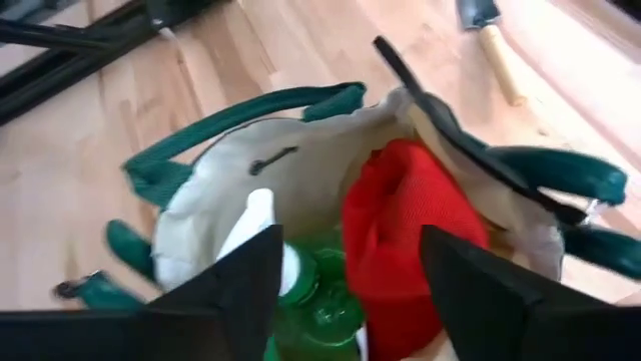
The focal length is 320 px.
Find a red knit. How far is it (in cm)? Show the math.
Position in the image: (406, 196)
Endpoints: (384, 148), (439, 331)
Span in the image = √((439 - 384)² + (331 - 148)²) = 191 px
Physical span ≈ 8.2 cm
Depth = focal length × physical span / span in the image = 320 × 8.2 / 191 = 13.7 cm
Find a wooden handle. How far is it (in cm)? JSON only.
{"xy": [493, 41], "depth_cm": 29.9}
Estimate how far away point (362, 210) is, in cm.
14.7
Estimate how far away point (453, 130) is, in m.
0.14
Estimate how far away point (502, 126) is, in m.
0.28
